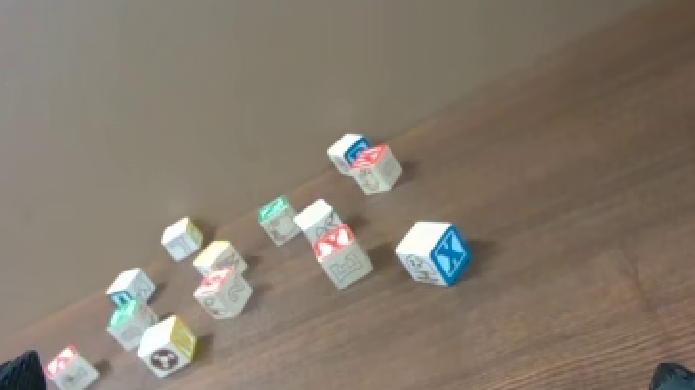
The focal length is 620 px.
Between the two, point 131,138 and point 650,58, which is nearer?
point 650,58

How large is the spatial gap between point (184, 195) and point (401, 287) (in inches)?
13.05

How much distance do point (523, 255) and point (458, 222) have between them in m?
0.07

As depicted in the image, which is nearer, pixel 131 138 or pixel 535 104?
pixel 535 104

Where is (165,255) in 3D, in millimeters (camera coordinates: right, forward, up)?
(-205, 703, -67)

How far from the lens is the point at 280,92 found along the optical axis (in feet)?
2.01

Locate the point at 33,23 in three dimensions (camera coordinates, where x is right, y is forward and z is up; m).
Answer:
(-0.297, 0.576, 0.162)

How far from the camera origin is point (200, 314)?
0.55 meters

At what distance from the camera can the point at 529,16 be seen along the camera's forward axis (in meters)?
0.58

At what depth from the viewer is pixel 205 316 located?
0.54 metres

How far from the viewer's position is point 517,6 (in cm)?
57.1

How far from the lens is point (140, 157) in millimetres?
649

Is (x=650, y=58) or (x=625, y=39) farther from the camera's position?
(x=625, y=39)

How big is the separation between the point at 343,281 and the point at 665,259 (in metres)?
0.22

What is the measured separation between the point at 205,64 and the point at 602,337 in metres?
0.44

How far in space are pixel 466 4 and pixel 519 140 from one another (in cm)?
15.5

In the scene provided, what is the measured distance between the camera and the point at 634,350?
294mm

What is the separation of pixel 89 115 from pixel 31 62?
0.239 ft

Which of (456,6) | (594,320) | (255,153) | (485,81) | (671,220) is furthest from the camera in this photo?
(255,153)

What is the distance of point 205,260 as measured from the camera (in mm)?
559

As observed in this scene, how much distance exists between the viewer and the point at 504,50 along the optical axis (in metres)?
0.59

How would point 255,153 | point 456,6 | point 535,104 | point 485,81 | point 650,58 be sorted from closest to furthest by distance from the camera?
1. point 650,58
2. point 535,104
3. point 456,6
4. point 485,81
5. point 255,153

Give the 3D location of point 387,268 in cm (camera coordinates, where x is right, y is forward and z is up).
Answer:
(2.9, 45.4, -5.3)
